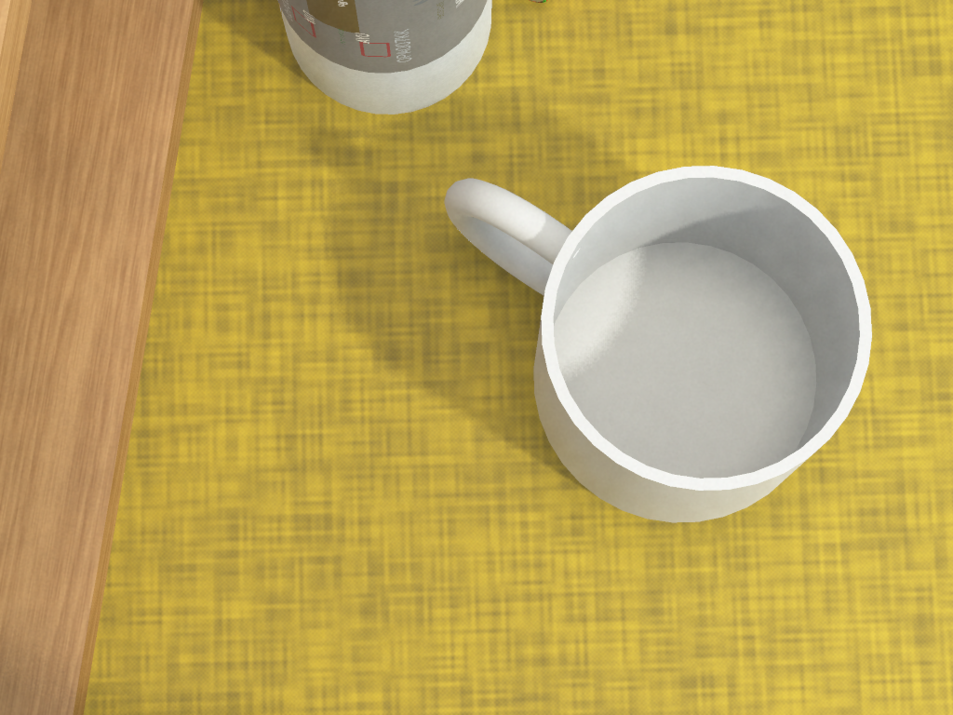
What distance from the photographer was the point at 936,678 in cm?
62.1

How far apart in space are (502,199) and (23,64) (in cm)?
15.3

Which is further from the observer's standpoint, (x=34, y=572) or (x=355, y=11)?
(x=34, y=572)

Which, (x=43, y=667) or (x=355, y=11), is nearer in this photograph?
(x=355, y=11)

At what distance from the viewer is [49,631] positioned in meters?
0.61

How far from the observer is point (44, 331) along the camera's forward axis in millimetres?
622

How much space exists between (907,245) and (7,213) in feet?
0.83

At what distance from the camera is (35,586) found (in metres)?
0.61

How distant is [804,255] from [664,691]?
0.13 meters

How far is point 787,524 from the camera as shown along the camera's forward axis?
0.63 meters

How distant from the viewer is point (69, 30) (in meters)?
0.64

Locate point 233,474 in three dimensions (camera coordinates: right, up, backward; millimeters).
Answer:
(-68, -33, -631)

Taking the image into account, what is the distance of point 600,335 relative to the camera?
0.63 m

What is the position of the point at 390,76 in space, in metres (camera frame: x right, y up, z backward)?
(-0.023, 0.076, -0.614)

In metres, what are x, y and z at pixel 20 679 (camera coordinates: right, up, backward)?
(-0.123, -0.086, -0.605)

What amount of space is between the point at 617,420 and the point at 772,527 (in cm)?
5.3

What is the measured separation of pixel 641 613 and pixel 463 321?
9.6cm

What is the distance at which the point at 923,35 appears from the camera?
25.73 inches

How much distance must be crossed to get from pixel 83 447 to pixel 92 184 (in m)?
0.07

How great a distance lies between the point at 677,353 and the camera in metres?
0.63
